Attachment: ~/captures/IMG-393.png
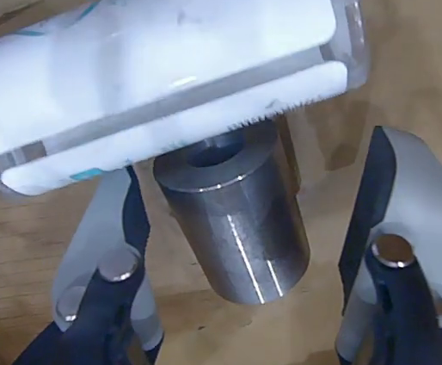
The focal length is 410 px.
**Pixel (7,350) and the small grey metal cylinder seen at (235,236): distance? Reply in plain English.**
The direct distance between pixel (7,350) and the small grey metal cylinder seen at (235,236) works out to 15 centimetres.

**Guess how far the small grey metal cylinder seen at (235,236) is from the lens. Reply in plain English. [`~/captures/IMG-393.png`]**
Along the camera's viewing axis, the small grey metal cylinder seen at (235,236) is 12 centimetres out.

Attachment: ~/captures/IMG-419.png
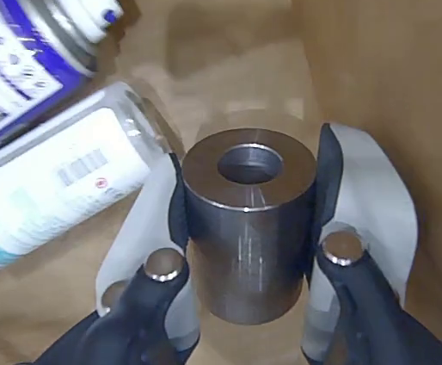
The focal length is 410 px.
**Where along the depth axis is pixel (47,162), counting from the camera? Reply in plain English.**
The scene depth at pixel (47,162) is 15 centimetres.

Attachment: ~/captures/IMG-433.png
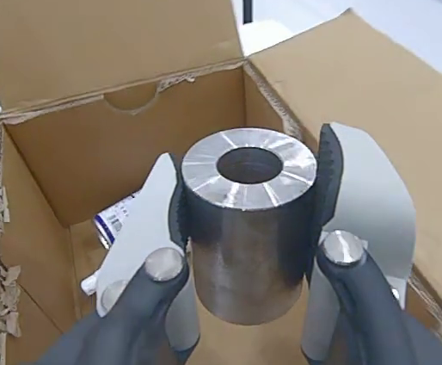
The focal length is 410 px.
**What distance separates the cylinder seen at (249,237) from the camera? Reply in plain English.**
The z-distance from the camera to the cylinder seen at (249,237) is 10 centimetres.

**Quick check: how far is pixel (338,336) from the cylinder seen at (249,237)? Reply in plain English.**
Taking depth into account, pixel (338,336) and the cylinder seen at (249,237) are 3 centimetres apart.

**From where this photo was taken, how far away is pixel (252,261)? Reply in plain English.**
Measured from the camera, pixel (252,261) is 11 centimetres away.

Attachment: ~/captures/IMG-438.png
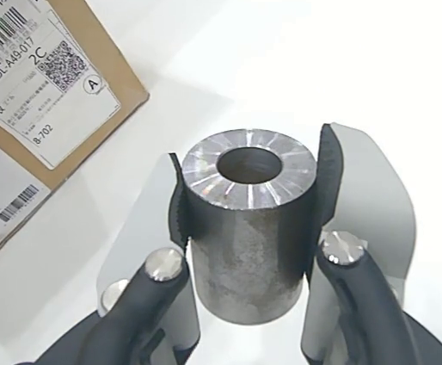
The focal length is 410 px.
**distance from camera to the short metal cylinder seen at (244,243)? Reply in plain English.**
The range from the camera to the short metal cylinder seen at (244,243) is 11 centimetres.

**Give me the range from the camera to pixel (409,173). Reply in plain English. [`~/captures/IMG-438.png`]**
Pixel (409,173) has a depth from the camera of 23 centimetres.

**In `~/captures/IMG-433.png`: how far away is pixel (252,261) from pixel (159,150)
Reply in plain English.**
The direct distance between pixel (159,150) and pixel (252,261) works out to 35 centimetres.

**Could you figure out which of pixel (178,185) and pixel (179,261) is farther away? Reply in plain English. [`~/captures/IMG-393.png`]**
Measured from the camera, the farther of pixel (178,185) and pixel (179,261) is pixel (179,261).

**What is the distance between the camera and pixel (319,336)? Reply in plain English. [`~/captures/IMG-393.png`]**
The distance between the lens and pixel (319,336) is 22 centimetres.

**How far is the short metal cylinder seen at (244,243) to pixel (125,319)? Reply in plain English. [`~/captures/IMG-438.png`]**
Pixel (125,319) lies at a distance from the short metal cylinder seen at (244,243) of about 4 centimetres.

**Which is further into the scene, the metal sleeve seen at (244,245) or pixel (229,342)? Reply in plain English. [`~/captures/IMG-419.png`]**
Checking the metal sleeve seen at (244,245) against pixel (229,342), the farther from the camera turns out to be pixel (229,342).

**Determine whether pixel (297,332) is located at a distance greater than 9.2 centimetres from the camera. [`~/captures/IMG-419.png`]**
Yes.

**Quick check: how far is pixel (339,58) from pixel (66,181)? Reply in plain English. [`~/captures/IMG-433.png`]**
As the crow flies, pixel (339,58) to pixel (66,181) is 29 centimetres.

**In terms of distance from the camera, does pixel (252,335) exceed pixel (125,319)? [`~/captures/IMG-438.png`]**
Yes.

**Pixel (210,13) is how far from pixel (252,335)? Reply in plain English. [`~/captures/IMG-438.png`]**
The Euclidean distance from pixel (252,335) to pixel (210,13) measures 29 centimetres.

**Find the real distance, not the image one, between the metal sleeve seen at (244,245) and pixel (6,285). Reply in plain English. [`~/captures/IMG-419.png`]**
The actual distance between the metal sleeve seen at (244,245) and pixel (6,285) is close to 13 centimetres.

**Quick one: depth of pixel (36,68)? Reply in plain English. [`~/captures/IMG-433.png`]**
Relative to the camera, pixel (36,68) sits at a depth of 36 centimetres.

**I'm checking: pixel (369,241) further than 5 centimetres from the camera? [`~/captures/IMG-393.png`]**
Yes.

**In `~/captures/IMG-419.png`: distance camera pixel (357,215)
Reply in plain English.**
Pixel (357,215) is at a depth of 9 centimetres.

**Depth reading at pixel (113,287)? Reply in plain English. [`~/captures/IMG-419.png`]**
Pixel (113,287) appears at a camera distance of 9 centimetres.

